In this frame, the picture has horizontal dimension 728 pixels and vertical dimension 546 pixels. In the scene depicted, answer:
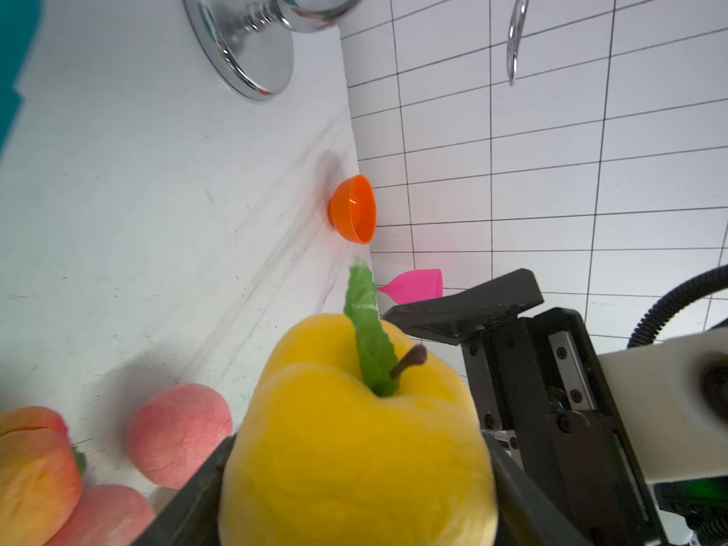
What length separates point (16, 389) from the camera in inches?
7.38

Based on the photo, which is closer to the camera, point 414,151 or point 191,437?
point 191,437

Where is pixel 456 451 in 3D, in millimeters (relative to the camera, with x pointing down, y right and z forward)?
(37, 20, 69)

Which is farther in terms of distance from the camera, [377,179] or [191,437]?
[377,179]

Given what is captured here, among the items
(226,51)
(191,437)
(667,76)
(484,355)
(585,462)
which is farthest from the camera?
(667,76)

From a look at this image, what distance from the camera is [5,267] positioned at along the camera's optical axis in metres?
0.183

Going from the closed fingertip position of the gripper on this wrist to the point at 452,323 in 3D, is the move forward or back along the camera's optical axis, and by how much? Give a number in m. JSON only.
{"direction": "forward", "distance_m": 0.076}

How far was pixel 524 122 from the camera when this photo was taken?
0.538 metres

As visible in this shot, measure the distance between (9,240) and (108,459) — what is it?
16.5 cm

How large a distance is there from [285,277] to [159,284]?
180 mm

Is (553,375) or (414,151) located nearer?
(553,375)

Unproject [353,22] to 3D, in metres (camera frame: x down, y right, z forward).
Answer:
(-0.444, -0.020, 0.583)

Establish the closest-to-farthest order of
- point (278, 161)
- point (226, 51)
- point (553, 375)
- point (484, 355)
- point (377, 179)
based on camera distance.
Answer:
point (553, 375)
point (484, 355)
point (226, 51)
point (278, 161)
point (377, 179)

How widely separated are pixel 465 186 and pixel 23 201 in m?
0.604

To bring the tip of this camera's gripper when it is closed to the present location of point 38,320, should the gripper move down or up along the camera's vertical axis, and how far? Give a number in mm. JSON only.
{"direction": "up", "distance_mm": 21}

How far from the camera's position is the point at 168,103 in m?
0.276

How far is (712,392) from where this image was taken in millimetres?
107

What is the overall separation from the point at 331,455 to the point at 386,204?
0.647 meters

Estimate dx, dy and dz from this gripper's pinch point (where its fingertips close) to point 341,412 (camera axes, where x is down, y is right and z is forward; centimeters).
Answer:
(-2.1, -0.3, -2.5)

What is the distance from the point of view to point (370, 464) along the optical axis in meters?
0.064

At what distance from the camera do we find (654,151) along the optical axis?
1.608 ft

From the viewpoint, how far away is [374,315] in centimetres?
9.0

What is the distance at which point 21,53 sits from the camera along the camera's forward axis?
0.392 feet

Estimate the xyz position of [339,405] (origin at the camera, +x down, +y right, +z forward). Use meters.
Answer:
(0.029, -0.006, 0.071)

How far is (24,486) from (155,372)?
4.82 inches

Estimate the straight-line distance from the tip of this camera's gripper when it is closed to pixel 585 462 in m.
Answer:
0.108

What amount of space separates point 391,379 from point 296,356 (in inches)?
1.08
